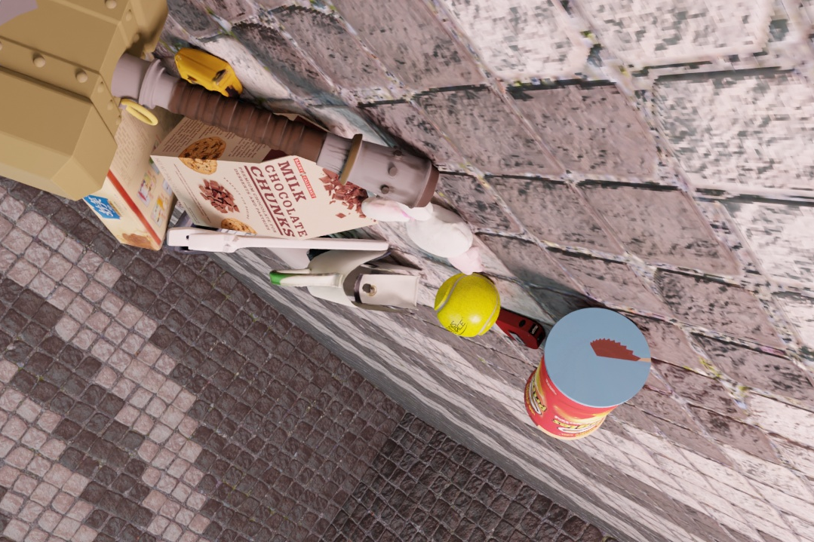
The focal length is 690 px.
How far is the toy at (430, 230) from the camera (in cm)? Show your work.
Edges: (363, 201), (483, 269)
True span ≈ 12.0 cm
Apparent span = √((483 - 363)² + (269 - 201)²) = 138 px
Depth = focal length · true span / apparent span = 690 · 12.0 / 138 = 60.0 cm
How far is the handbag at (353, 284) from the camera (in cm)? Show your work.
Edges: (270, 273), (418, 289)
True span ≈ 18.6 cm
Apparent span = √((418 - 270)² + (289 - 273)²) = 149 px
Depth = focal length · true span / apparent span = 690 · 18.6 / 149 = 86.1 cm
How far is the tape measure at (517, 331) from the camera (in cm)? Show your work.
Edges: (499, 313), (543, 340)
True span ≈ 5.7 cm
Apparent span = √((543 - 499)² + (340 - 313)²) = 52 px
Depth = focal length · true span / apparent span = 690 · 5.7 / 52 = 75.6 cm
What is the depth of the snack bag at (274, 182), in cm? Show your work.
Edges: (156, 147), (374, 224)
True span ≈ 21.9 cm
Apparent span = √((374 - 156)² + (224 - 147)²) = 231 px
Depth = focal length · true span / apparent span = 690 · 21.9 / 231 = 65.4 cm
